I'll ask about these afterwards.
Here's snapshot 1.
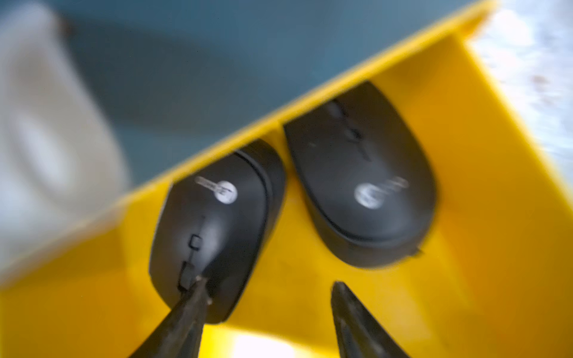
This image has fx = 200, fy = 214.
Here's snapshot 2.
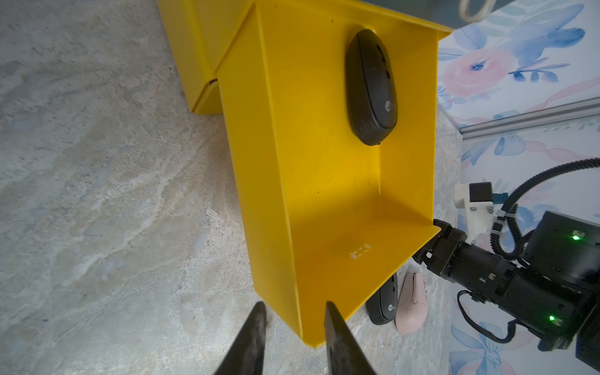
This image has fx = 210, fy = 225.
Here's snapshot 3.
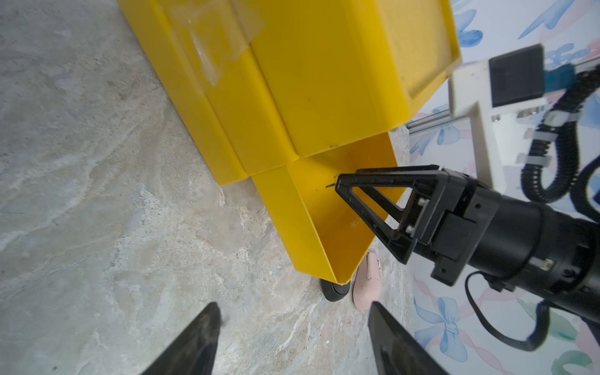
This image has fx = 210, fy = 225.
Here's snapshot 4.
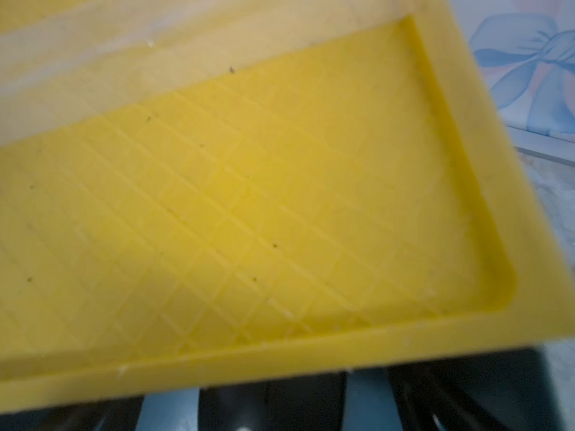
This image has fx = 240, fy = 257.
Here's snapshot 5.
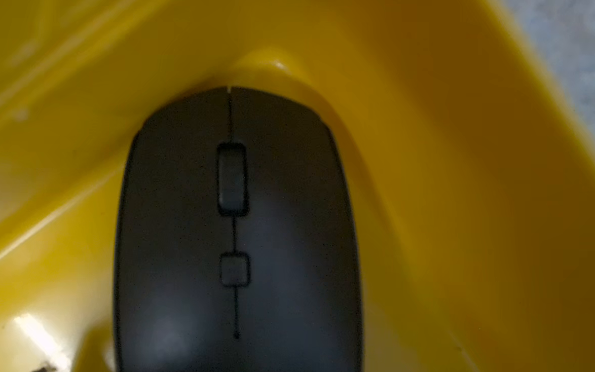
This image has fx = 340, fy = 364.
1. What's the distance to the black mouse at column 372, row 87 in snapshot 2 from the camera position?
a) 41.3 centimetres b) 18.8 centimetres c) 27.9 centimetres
b
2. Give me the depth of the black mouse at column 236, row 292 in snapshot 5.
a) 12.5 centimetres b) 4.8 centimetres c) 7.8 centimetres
c
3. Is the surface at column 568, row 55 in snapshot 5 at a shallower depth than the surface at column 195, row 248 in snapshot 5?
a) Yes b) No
b
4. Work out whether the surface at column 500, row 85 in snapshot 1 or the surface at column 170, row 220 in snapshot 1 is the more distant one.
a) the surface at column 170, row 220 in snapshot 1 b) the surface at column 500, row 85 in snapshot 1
b
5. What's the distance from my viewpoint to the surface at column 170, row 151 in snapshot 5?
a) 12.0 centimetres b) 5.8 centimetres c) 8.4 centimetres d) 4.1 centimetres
c
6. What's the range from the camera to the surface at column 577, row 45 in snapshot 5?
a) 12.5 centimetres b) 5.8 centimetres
a
